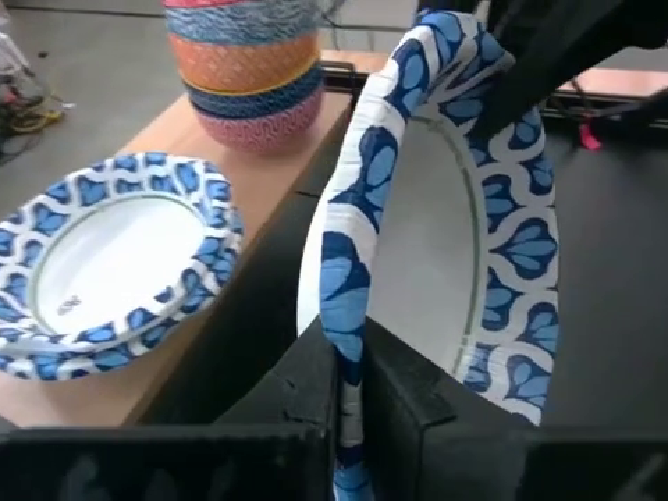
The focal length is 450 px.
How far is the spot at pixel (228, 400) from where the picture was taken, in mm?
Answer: 417 millimetres
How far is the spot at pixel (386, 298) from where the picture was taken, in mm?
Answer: 165 millimetres
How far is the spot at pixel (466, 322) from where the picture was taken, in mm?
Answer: 196 millimetres
